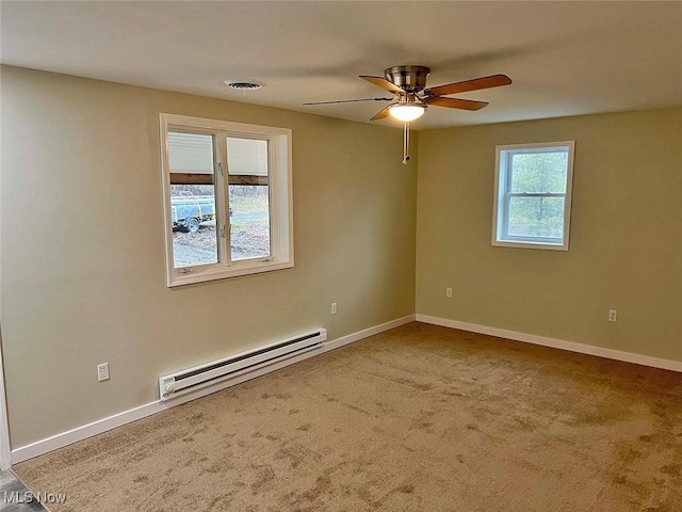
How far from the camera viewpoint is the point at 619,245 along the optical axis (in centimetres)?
441

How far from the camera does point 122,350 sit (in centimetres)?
325

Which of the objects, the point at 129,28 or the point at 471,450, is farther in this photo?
the point at 471,450

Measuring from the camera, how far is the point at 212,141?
3773 mm

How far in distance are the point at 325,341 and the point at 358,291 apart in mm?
684

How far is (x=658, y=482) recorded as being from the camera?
8.41ft

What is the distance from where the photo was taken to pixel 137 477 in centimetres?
266

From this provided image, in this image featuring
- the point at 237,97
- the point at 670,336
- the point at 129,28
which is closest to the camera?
the point at 129,28

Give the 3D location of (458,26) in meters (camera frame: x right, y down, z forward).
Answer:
(0.51, -0.99, 2.04)

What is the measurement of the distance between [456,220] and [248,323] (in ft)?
8.98

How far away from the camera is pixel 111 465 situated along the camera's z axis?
278cm

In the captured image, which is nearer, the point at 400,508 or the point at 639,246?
the point at 400,508

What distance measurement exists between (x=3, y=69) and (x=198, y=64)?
106 cm

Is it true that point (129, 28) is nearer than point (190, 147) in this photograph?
Yes

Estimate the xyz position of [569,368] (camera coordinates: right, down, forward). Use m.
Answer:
(2.06, 1.02, 4.27)

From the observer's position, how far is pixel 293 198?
4.28m

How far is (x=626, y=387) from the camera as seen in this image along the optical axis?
12.6ft

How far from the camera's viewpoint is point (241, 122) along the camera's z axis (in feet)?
12.5

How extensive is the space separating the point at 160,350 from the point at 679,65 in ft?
12.4

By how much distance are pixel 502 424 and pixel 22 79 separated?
3658 mm

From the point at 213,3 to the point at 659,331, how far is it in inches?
177

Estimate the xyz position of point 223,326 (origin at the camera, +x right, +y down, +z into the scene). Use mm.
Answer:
(-960, 578, 3859)

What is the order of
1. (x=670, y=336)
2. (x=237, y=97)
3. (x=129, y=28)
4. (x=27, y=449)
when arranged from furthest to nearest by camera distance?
(x=670, y=336), (x=237, y=97), (x=27, y=449), (x=129, y=28)
